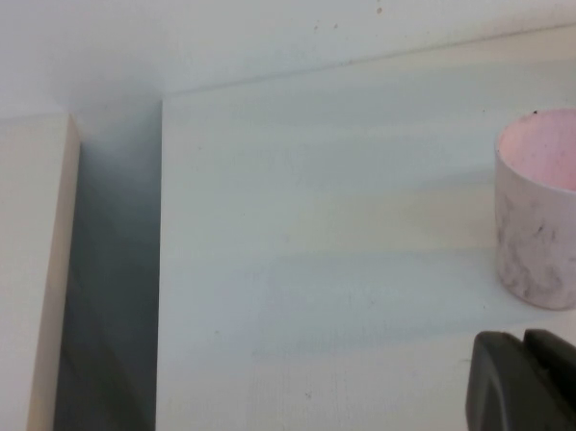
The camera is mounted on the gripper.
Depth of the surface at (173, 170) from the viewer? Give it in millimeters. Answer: approximately 441 millimeters
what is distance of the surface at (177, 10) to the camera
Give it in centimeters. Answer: approximately 49.5 centimeters
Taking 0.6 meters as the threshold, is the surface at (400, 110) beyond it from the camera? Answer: no
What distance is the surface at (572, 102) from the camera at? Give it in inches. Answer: approximately 17.7 inches
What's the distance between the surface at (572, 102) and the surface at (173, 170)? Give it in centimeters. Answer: approximately 31.2 centimeters
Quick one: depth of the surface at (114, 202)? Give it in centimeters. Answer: approximately 57.6 centimeters
